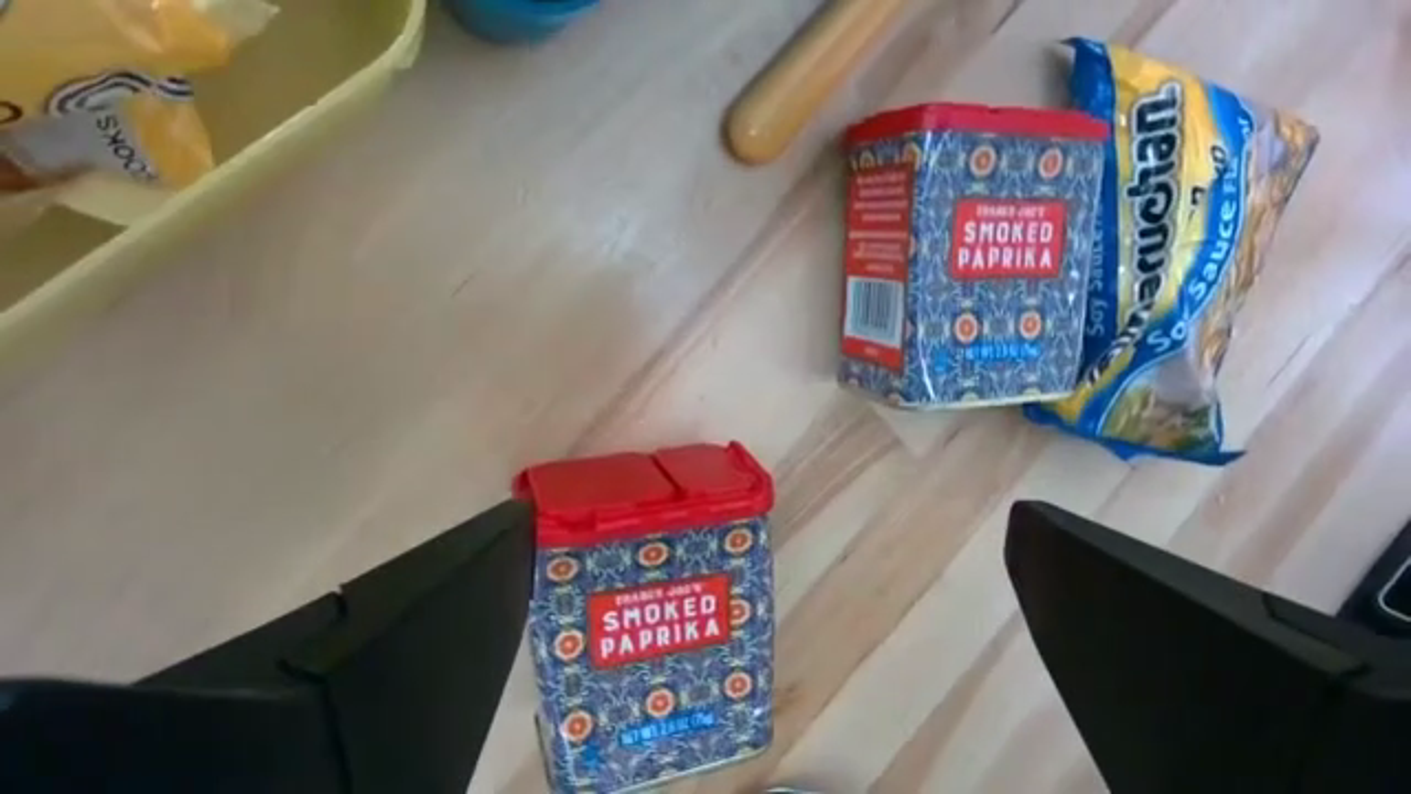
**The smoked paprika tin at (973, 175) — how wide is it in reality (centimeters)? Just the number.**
7.1

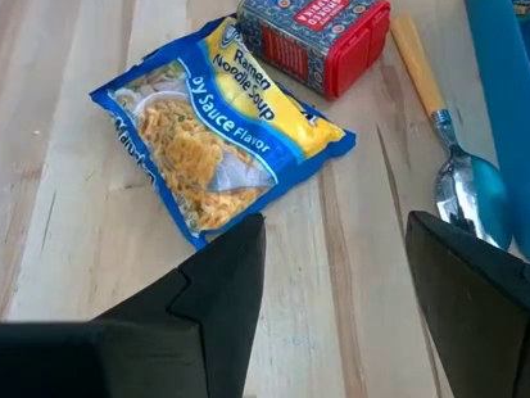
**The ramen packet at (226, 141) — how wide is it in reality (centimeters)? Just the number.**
9.5

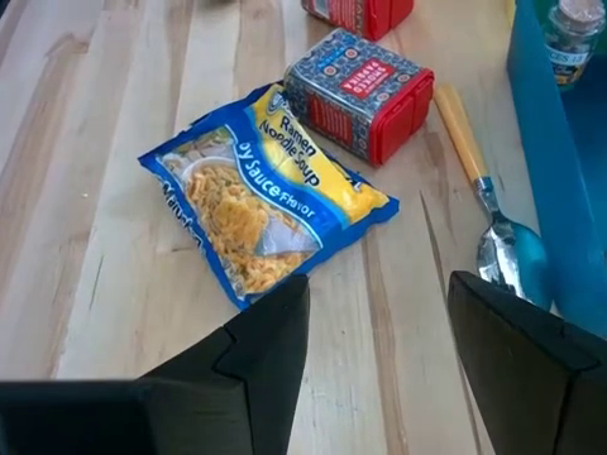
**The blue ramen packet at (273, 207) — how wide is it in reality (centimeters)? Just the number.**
9.4

